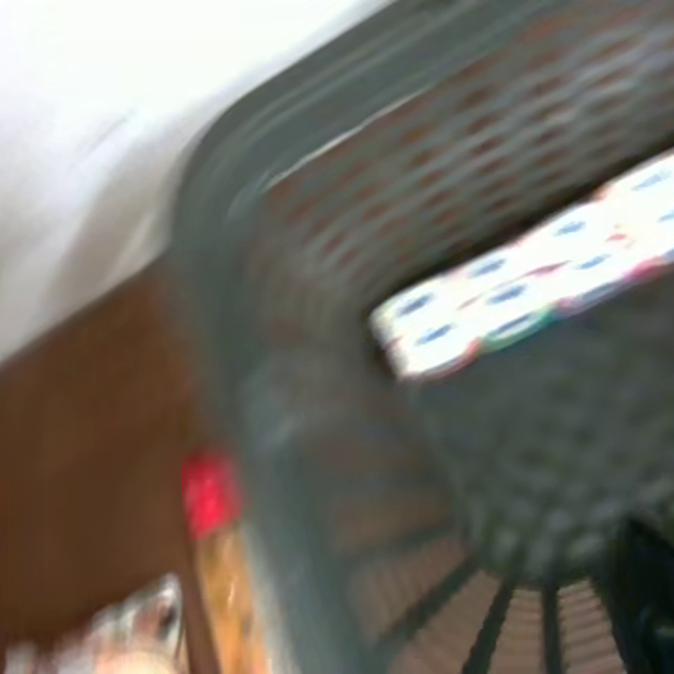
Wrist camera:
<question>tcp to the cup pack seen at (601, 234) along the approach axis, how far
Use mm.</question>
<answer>316 millimetres</answer>
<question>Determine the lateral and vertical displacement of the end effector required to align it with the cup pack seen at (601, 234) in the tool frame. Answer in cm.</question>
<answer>Right 19.5 centimetres, down 4.1 centimetres</answer>
